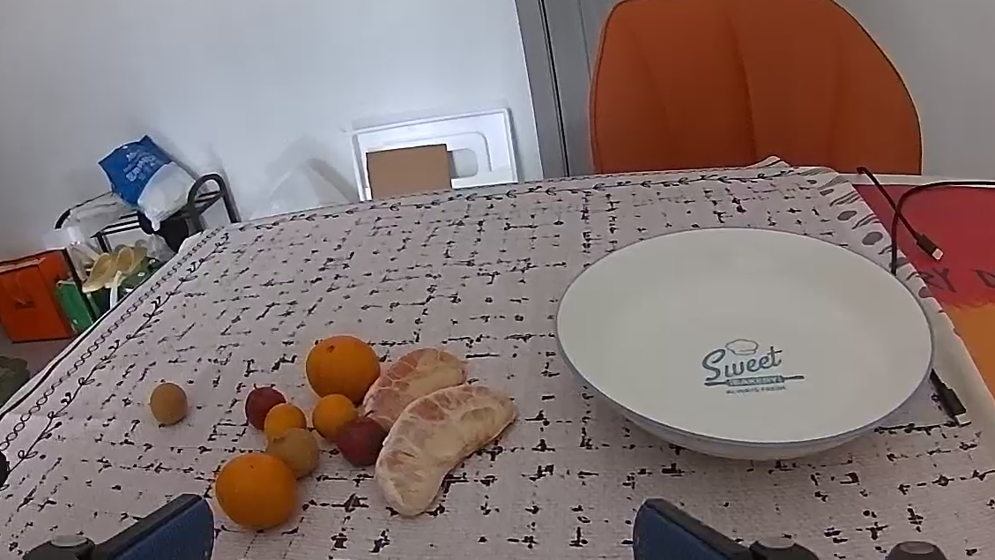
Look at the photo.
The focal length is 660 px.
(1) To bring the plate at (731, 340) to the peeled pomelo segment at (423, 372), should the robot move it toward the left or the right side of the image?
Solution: Left.
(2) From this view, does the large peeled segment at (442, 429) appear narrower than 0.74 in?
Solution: No.
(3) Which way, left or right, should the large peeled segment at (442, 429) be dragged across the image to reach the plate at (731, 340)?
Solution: Right.
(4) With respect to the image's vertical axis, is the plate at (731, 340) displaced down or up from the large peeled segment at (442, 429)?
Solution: Up.
